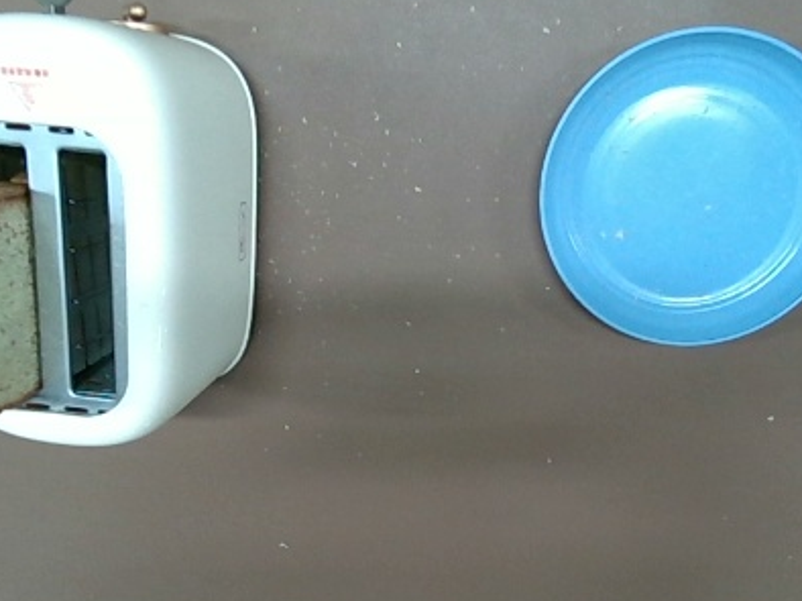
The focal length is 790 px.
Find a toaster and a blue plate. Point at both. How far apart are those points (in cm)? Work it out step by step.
Toaster: at (123, 119), depth ~ 37.5 cm
Blue plate: at (703, 172), depth ~ 50.9 cm
Offset in the image plane ~ 32.6 cm
Depth offset = 50.9 - 37.5 = 13.4 cm
Straight-line distance = sqrt(offset in the image plane**2 + depth offset**2) = sqrt(32.6**2 + 13.4**2) = 35.2 cm
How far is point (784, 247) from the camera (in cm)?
51.6
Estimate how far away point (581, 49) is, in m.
0.498
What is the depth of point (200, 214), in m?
0.426
